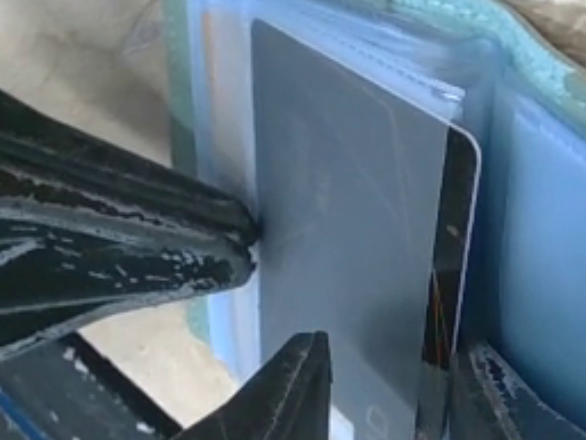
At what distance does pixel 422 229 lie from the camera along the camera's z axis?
13.8 centimetres

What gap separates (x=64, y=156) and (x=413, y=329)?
0.07m

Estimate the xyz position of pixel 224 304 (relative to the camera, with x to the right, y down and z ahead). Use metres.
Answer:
(-0.014, 0.018, 0.197)

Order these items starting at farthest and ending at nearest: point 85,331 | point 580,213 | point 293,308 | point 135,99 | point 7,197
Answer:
point 85,331 > point 135,99 > point 293,308 > point 7,197 > point 580,213

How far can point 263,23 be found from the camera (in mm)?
155

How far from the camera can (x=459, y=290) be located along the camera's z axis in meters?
0.14

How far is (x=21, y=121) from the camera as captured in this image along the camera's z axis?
155mm

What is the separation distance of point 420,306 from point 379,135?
0.093ft

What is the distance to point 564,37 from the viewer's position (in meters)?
0.12

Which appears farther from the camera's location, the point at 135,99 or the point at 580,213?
the point at 135,99

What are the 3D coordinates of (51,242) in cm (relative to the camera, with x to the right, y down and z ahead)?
(-4.1, 0.4, 15.8)

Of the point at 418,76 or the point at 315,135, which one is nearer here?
the point at 418,76

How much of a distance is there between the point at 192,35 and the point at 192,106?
15 millimetres

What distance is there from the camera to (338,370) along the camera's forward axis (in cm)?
16.6

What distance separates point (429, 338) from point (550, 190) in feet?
0.11

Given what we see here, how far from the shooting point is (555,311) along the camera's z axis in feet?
0.42

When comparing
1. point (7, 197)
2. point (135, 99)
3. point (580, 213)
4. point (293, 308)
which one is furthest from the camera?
point (135, 99)

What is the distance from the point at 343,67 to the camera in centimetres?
14.1

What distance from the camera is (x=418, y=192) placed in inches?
5.37

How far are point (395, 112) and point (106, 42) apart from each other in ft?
0.33

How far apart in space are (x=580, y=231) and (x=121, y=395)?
0.626ft

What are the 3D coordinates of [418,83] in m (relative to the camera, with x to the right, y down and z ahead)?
(0.018, -0.020, 0.130)
